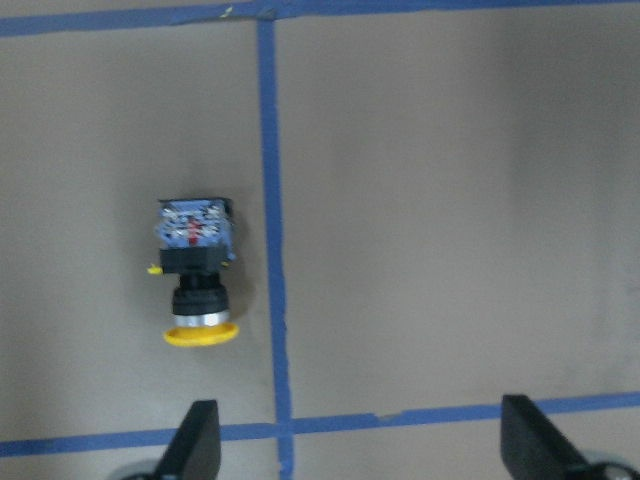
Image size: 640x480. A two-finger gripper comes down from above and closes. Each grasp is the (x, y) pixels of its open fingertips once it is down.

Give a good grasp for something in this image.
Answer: [[154, 267], [256, 263]]

